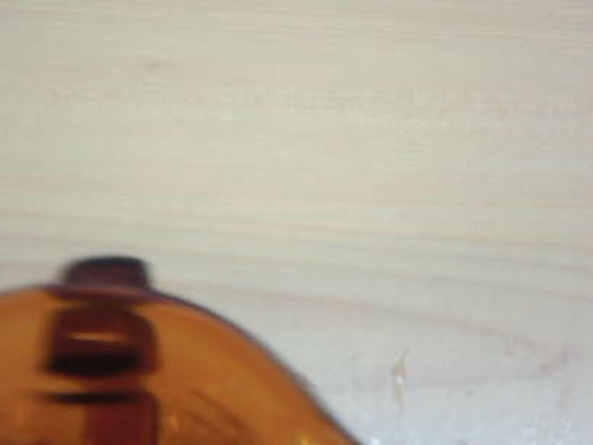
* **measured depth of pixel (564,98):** 0.22 m
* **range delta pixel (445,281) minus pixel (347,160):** -0.03 m
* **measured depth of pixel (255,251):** 0.17 m
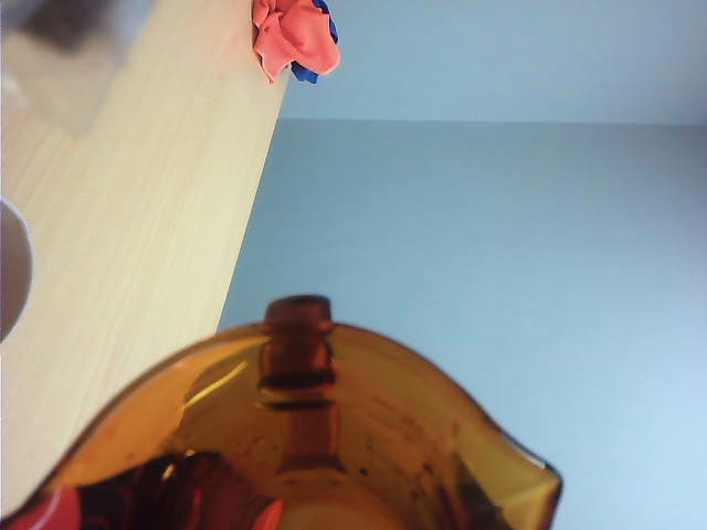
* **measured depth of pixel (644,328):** 1.80 m
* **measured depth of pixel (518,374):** 1.74 m
